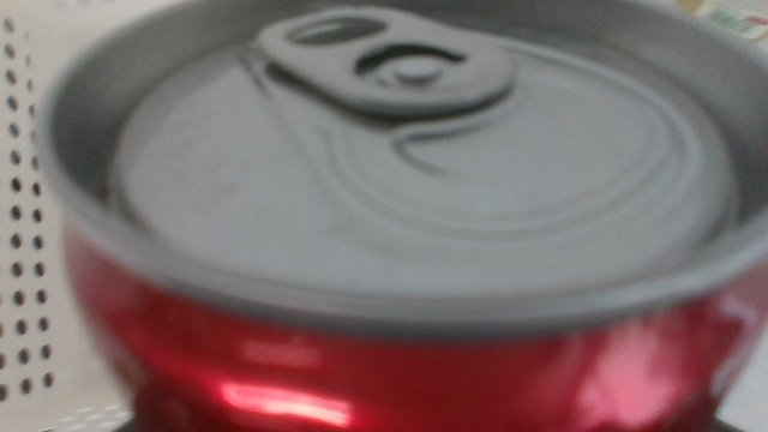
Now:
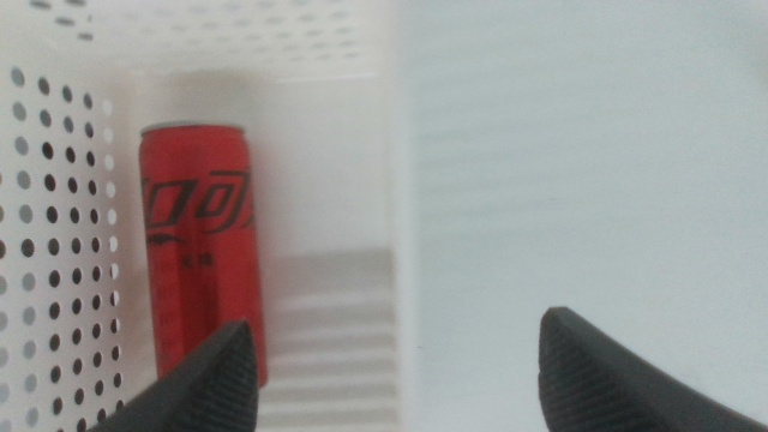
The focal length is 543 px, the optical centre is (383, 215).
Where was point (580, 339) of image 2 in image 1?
on the gripper
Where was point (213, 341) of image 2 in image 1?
on the gripper
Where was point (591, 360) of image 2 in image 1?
on the gripper
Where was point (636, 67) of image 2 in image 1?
out of view
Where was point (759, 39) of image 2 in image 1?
out of view
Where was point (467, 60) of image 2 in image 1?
out of view
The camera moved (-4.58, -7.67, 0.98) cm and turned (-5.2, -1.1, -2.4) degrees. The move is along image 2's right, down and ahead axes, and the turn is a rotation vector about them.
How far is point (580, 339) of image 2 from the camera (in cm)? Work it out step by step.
Same point in image 1: it moves with the camera, so can't triangulate
Depth ≈ 10.0 cm
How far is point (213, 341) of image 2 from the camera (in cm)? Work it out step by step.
Same point in image 1: it moves with the camera, so can't triangulate
Depth ≈ 10.5 cm
